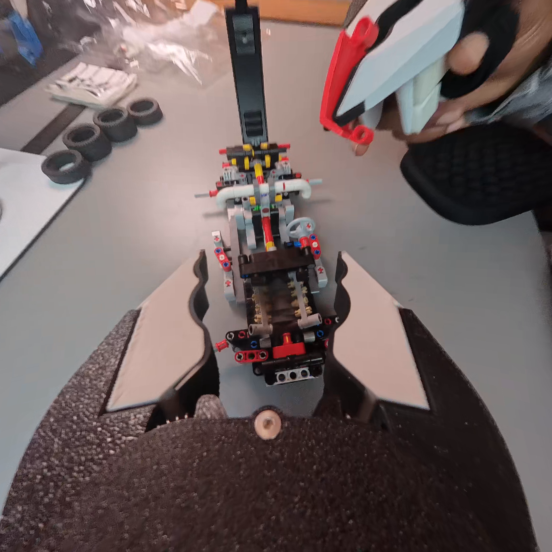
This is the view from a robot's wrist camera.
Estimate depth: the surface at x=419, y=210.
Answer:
25.4 centimetres
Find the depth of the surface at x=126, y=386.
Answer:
6.3 centimetres
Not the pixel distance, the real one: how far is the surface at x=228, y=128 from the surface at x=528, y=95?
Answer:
29.9 centimetres
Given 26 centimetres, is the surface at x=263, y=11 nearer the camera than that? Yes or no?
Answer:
no
